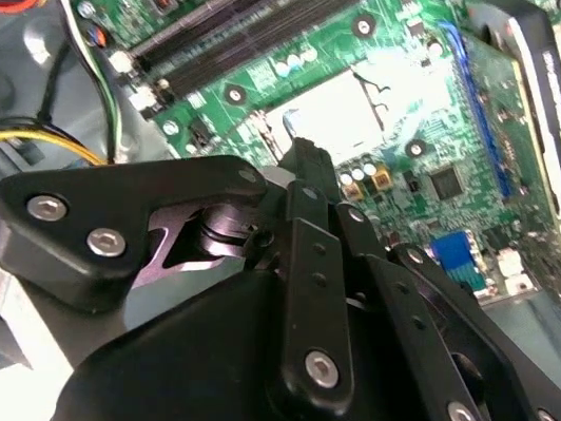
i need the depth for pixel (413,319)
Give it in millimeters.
87 millimeters
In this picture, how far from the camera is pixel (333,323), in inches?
3.0 inches
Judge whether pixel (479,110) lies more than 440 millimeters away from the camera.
no
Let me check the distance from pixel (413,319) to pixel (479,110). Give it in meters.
0.164 meters
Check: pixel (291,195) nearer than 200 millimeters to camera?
yes
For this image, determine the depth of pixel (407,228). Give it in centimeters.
27.0 centimeters
